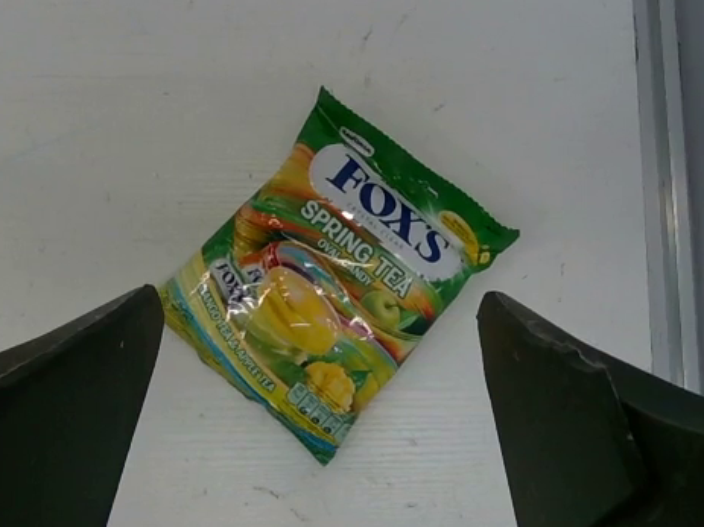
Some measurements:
<question>How far does the green pouch at x=336, y=266 sit from the spot at pixel x=192, y=500? Answer in a sentence.</question>
<answer>The 3D distance between the spot at pixel x=192, y=500 and the green pouch at x=336, y=266 comes to 160 mm.</answer>
<question>Could you work out the distance between the spot at pixel x=183, y=160 and the spot at pixel x=358, y=457? Answer in a sentence.</question>
<answer>Taking depth into account, the spot at pixel x=183, y=160 and the spot at pixel x=358, y=457 are 201 mm apart.</answer>
<question>Tell me the distance between the camera and the green pouch at x=336, y=266. Answer in a sentence.</question>
<answer>The estimated depth of the green pouch at x=336, y=266 from the camera is 318 mm.</answer>
<question>Could you estimate how far the spot at pixel x=49, y=58 is from the camera? Answer in a sentence.</question>
<answer>The spot at pixel x=49, y=58 has a depth from the camera of 338 mm.</answer>
